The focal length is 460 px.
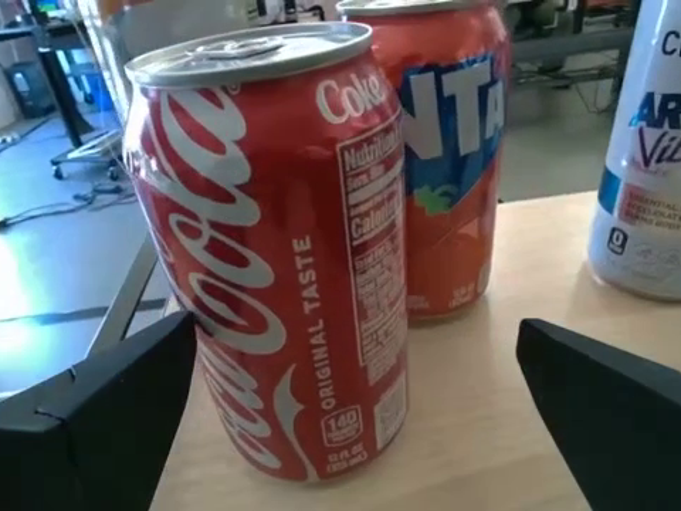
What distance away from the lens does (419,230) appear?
6.78 inches

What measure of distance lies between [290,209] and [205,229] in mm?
17

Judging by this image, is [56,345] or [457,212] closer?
[457,212]

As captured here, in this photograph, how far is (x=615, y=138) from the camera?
0.19m

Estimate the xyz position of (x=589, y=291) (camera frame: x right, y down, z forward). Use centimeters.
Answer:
(11.1, 1.6, 20.9)

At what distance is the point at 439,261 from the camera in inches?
7.10

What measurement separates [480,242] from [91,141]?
3964 millimetres

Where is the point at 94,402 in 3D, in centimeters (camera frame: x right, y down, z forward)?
(-3.5, 2.1, 6.3)

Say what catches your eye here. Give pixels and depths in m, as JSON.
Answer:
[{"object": "orange Fanta can", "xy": [444, 156], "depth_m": 0.156}, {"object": "red Coca-Cola can", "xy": [274, 243], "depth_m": 0.091}]

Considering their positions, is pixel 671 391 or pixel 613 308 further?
pixel 613 308

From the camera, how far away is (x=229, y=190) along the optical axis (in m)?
0.09

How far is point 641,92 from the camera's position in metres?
0.17

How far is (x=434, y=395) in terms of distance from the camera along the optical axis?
0.17 m

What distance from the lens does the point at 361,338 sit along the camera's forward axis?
0.373ft

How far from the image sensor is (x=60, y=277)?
2.21 metres

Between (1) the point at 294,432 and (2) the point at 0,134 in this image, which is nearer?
(1) the point at 294,432

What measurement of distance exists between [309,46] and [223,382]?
0.08 meters
